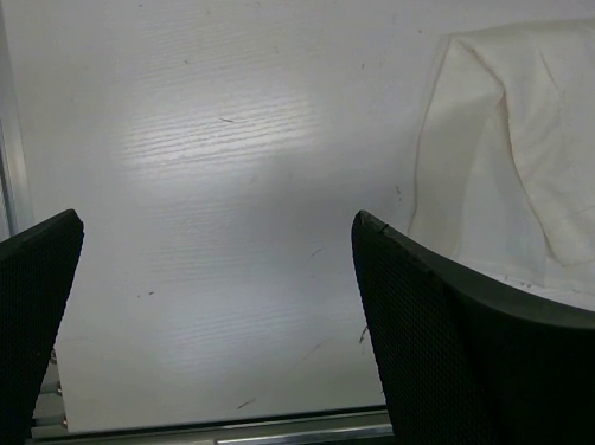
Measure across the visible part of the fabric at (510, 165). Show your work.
Real size ≈ 18.9 cm
Edge pixels: (510, 26), (510, 275)
Size in pixels = 275 − 26 = 249 px
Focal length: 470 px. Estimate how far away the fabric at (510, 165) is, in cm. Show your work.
Depth = focal length × real size ÷ size in pixels = 470 × 18.9 ÷ 249 = 35.7 cm
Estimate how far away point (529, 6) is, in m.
0.351
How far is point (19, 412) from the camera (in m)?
0.105
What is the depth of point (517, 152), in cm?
35.3
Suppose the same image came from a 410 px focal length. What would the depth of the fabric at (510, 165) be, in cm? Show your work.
Depth = focal length × real size ÷ size in pixels = 410 × 18.9 ÷ 249 = 31.1 cm
